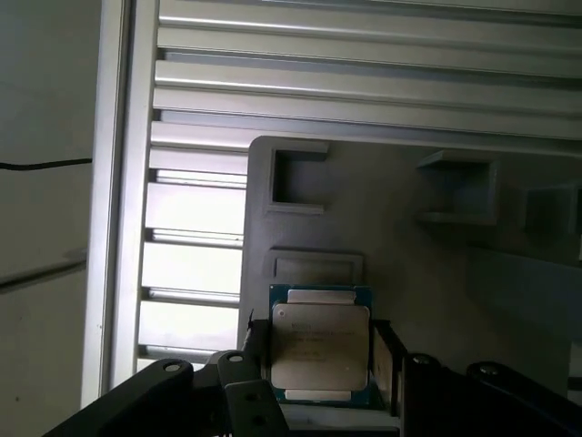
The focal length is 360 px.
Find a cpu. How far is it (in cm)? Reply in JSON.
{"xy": [320, 350], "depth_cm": 15.4}
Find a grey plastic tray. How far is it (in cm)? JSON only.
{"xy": [400, 237], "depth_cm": 23.0}
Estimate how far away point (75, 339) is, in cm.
106.0
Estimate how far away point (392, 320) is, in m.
0.233
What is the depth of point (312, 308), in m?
0.154
